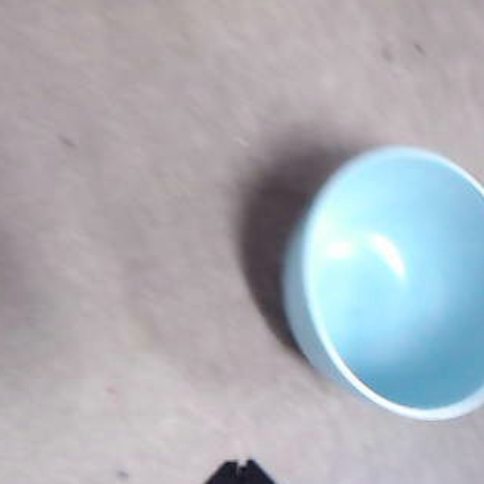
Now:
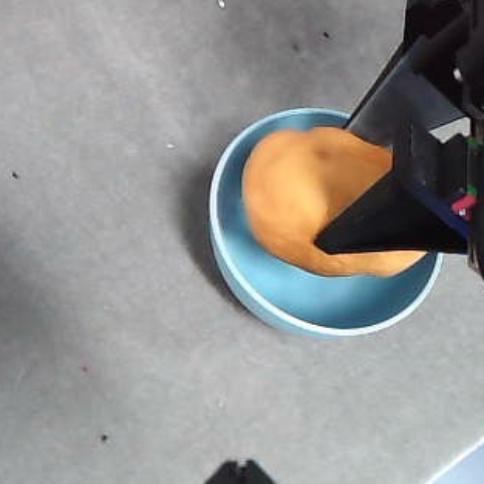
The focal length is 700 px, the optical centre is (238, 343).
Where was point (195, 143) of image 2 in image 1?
[268, 143]
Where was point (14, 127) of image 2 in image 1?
[72, 80]
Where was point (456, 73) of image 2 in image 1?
moved
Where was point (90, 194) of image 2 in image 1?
[147, 182]
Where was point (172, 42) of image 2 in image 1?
[261, 16]
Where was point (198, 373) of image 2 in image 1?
[233, 413]
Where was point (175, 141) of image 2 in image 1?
[248, 137]
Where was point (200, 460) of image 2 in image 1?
out of view
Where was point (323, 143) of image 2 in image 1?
moved
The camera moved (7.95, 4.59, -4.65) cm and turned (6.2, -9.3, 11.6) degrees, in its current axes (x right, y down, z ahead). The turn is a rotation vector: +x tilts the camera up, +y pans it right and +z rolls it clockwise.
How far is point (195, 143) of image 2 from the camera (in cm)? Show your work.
In image 1: (268, 143)
Lens distortion: small
With the camera's turn undone = (268, 143) rotated by (-6.2, 9.3, -11.6) degrees = (347, 207)
Disparity in x = 347 - 195 = 152 px
Pixels from centre = 347 - 238 = 109 px
Depth = (focal length · move right - pixels from centre · move ahead) / disparity = (700 · 7.95 - 109 · (-4.65)) / 152 = (5565 - (-506.85)) / 152 = 6071.85 / 152 = 39.9 cm
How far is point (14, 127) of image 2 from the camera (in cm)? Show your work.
In image 1: (72, 80)
Lens distortion: small
With the camera's turn undone = (72, 80) rotated by (-6.2, 9.3, -11.6) degrees = (152, 194)
Disparity in x = 152 - 14 = 138 px
Pixels from centre = 152 - 238 = -86 px
Depth = (focal length · move right - pixels from centre · move ahead) / disparity = (700 · 7.95 - (-86) · (-4.65)) / 138 = (5565 - 399.9) / 138 = 5165.1 / 138 = 37.4 cm
